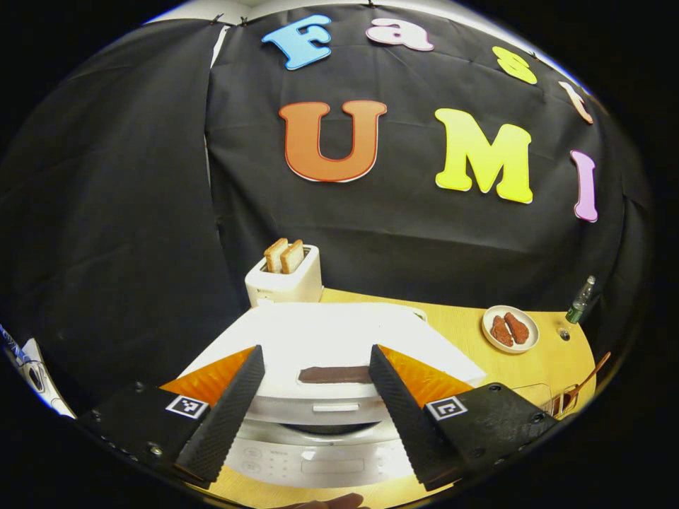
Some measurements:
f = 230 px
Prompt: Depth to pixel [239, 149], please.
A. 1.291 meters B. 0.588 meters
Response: B. 0.588 meters

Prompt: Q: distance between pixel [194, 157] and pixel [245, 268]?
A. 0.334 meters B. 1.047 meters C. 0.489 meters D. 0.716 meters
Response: C. 0.489 meters

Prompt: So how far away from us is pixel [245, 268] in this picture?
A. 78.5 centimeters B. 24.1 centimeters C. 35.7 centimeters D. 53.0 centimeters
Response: A. 78.5 centimeters

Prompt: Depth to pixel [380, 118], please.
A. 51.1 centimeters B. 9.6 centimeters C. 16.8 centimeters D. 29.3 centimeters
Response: A. 51.1 centimeters

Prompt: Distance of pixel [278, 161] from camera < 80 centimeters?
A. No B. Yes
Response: B. Yes

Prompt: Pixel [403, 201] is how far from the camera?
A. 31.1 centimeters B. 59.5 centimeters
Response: B. 59.5 centimeters

